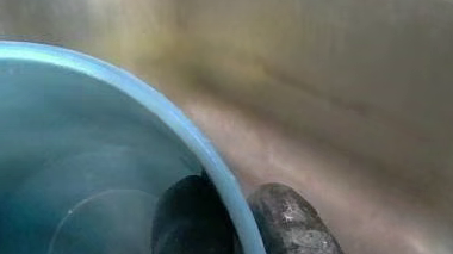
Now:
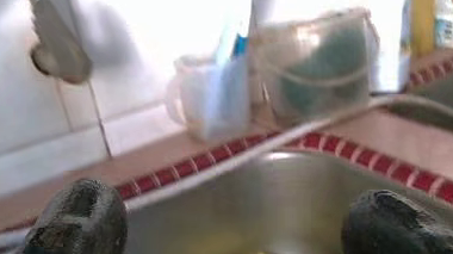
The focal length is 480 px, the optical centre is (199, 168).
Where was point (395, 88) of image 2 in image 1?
out of view
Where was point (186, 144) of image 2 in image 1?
out of view
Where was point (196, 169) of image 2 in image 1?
out of view
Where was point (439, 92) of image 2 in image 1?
out of view
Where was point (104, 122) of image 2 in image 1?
out of view
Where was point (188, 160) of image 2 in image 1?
out of view
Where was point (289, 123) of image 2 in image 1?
out of view
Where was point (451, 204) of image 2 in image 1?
out of view
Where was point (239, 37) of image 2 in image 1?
out of view
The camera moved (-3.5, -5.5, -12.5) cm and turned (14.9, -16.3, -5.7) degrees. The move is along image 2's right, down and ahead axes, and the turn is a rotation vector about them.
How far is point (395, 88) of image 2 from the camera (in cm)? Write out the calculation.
Same point in image 1: out of view, so can't triangulate
Depth by eye ≈ 50.2 cm
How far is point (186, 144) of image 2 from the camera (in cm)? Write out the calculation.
Same point in image 1: out of view, so can't triangulate
Depth by eye ≈ 47.0 cm
